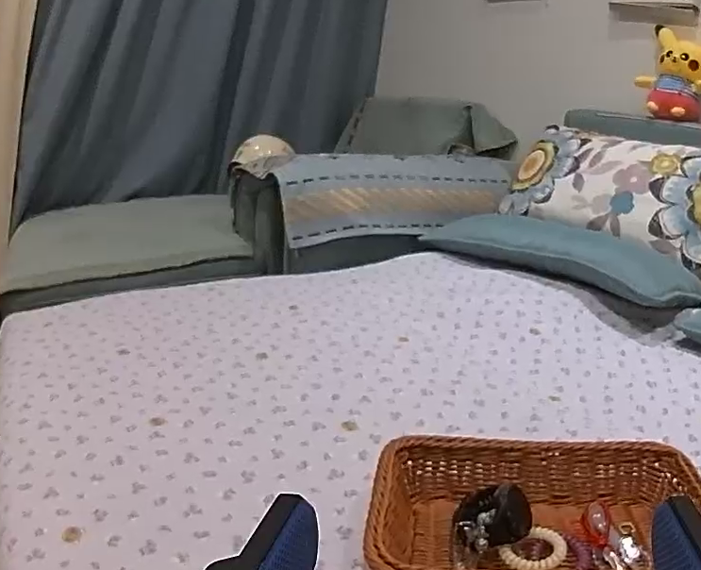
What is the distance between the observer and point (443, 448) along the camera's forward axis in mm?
521

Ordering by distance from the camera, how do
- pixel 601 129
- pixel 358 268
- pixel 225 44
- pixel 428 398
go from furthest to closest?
pixel 225 44, pixel 601 129, pixel 358 268, pixel 428 398

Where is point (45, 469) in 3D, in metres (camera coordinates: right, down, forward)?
(-0.333, 0.177, 0.534)

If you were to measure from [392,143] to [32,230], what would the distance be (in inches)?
54.40

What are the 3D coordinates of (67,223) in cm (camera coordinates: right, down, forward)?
(-95.8, -22.2, 178.1)

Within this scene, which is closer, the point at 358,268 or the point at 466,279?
the point at 466,279

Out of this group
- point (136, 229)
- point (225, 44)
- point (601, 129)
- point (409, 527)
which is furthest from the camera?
point (225, 44)

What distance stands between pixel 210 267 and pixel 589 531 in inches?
47.50

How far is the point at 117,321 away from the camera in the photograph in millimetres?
936

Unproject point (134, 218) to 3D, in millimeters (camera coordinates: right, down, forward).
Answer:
(-726, -229, 1841)

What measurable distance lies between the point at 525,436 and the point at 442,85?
190.3cm

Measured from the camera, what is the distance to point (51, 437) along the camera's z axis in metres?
0.595

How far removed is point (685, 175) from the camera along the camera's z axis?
1101 mm

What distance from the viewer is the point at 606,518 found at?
1.410ft

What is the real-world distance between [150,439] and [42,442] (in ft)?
0.446

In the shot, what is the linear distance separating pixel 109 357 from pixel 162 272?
61.8 centimetres

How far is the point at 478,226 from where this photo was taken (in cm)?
131.3

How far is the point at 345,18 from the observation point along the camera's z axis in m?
2.482

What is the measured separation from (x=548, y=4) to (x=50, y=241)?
1.744 m

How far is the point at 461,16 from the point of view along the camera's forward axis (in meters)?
2.115

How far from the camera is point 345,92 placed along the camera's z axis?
8.543ft

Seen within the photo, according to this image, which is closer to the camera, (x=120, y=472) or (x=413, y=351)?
(x=120, y=472)

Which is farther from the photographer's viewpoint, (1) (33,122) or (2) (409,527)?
(1) (33,122)
